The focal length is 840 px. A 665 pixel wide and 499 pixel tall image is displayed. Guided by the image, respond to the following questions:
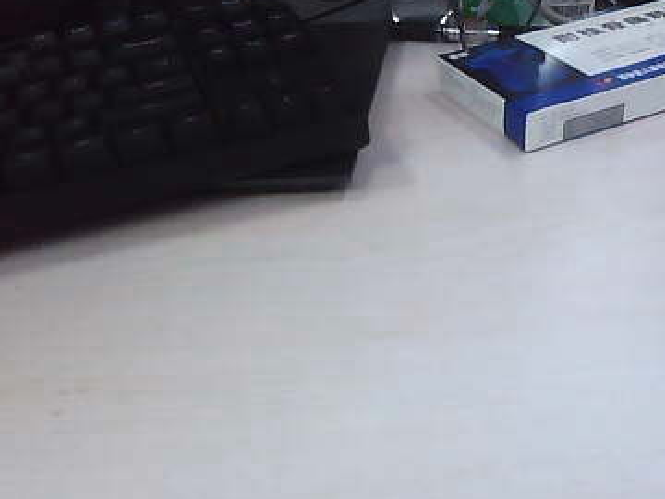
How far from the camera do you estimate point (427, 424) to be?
0.933 feet

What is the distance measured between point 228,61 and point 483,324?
0.670 feet

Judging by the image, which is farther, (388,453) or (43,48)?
(43,48)

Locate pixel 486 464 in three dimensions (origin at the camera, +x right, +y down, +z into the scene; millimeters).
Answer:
(50, 70, 267)

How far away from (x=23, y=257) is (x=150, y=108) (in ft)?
0.30

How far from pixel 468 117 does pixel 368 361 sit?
21.3 cm

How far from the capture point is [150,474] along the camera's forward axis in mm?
280

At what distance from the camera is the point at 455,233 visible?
38.2 centimetres

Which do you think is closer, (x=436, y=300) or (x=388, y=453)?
(x=388, y=453)

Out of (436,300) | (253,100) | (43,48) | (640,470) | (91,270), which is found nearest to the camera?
(640,470)

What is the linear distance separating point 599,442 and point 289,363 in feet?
0.39

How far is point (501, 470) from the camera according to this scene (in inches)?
10.40

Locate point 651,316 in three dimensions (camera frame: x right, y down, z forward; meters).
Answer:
(0.125, 0.026, 0.320)

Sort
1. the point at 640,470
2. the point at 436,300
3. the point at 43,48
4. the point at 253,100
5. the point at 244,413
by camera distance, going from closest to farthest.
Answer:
the point at 640,470 → the point at 244,413 → the point at 436,300 → the point at 253,100 → the point at 43,48

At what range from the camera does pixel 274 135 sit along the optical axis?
1.317ft

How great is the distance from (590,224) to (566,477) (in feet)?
0.50

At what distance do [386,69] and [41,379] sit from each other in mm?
314

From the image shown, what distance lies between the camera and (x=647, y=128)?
0.45m

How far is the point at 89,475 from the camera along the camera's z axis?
0.28 metres

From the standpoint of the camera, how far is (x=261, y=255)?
1.254ft

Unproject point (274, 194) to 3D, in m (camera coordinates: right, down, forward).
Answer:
(-0.029, -0.027, 0.426)

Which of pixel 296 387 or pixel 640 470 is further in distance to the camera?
pixel 296 387

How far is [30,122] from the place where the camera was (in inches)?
16.37
